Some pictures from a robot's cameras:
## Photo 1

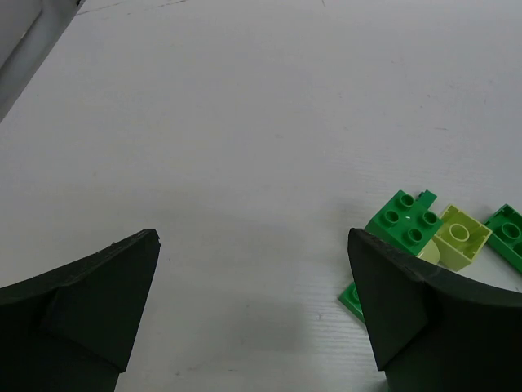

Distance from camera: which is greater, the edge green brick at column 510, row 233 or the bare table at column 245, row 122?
the bare table
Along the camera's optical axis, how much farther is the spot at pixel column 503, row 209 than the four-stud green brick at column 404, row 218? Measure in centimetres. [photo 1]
4.7 centimetres
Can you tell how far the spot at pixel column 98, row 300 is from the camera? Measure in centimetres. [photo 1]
9.9 centimetres
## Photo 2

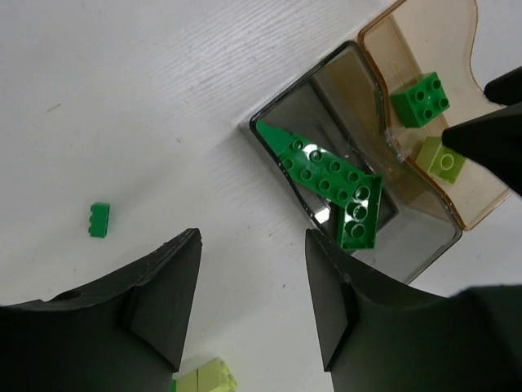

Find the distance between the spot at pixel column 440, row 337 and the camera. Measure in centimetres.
4.1 centimetres
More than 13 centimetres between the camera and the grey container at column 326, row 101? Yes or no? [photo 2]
yes
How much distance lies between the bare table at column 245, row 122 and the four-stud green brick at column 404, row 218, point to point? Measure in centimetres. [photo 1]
16.3 centimetres
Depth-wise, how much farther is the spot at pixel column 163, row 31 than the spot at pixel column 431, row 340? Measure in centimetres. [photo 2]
17.1 centimetres
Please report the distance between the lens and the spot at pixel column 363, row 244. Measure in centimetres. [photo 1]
12.6 centimetres
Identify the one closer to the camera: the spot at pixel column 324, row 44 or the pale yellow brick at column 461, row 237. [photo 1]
the pale yellow brick at column 461, row 237
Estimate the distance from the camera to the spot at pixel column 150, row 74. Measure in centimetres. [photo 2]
21.7 centimetres
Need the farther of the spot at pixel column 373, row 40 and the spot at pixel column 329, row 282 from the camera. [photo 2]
the spot at pixel column 373, row 40
